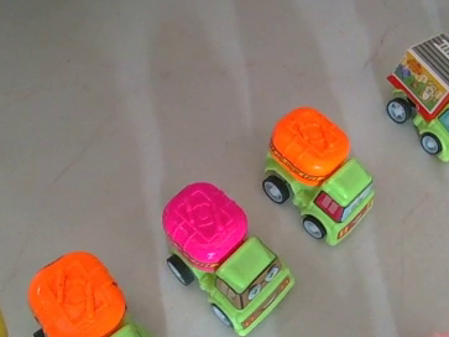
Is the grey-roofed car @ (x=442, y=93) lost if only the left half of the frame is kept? yes
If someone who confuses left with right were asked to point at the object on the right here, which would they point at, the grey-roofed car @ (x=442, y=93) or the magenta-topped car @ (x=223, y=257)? the magenta-topped car
